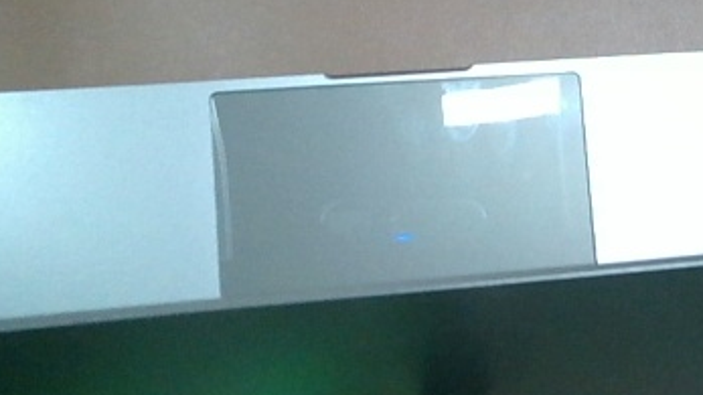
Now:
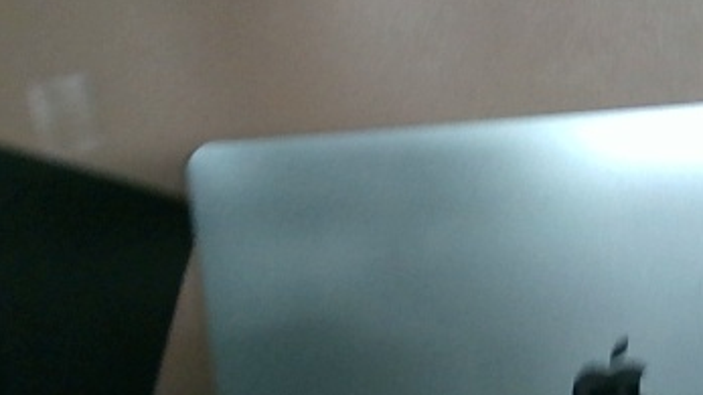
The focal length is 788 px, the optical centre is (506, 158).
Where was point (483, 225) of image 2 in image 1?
[286, 184]
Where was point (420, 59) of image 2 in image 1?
[229, 15]
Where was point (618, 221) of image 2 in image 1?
[432, 182]
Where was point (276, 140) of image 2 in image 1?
[63, 89]
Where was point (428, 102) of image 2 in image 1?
[235, 58]
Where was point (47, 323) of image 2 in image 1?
out of view
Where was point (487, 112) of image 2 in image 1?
[297, 70]
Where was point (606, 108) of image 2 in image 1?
[421, 69]
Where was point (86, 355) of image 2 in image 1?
out of view
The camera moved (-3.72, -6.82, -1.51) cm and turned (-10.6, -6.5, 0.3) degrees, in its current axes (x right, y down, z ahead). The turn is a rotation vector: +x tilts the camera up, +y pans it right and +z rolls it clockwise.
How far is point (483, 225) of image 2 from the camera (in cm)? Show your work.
In image 1: (286, 184)
Lens distortion: small
With the camera's turn undone = (286, 184) rotated by (10.6, 6.5, -0.3) degrees = (378, 39)
Disparity in y = 39 − 225 = -186 px
Pixels from centre = 39 − 158 = -119 px
Depth = (focal length × move down − pixels from centre × move ahead) / disparity = (788 × (-6.82) − (-119) × (-1.51)) / (-186) = (-5374.16 − 179.69) / (-186) = -5553.85 / (-186) = 29.9 cm
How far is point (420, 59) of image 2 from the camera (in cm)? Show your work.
In image 1: (229, 15)
Lens distortion: small
With the camera's turn undone = (229, 15) rotated by (10.6, 6.5, -0.3) degrees = (314, -134)
Disparity in y = -134 − 59 = -193 px
Pixels from centre = -134 − 158 = -292 px
Depth = (focal length × move down − pixels from centre × move ahead) / disparity = (788 × (-6.82) − (-292) × (-1.51)) / (-193) = (-5374.16 − 440.92) / (-193) = -5815.08 / (-193) = 30.1 cm
